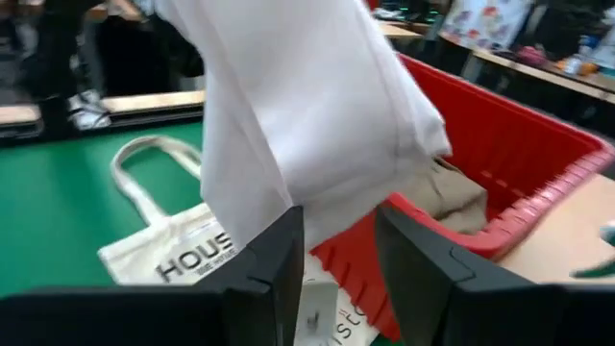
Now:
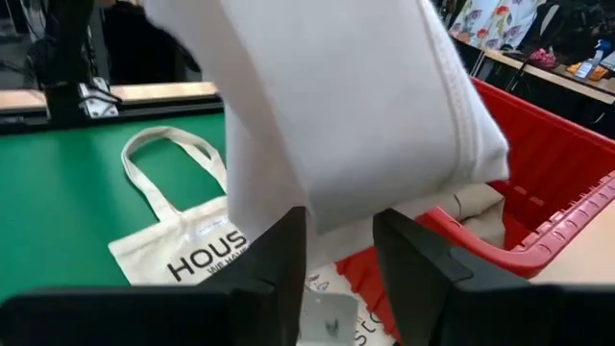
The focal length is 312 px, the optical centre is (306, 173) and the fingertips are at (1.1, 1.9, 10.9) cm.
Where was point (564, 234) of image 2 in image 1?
[526, 218]
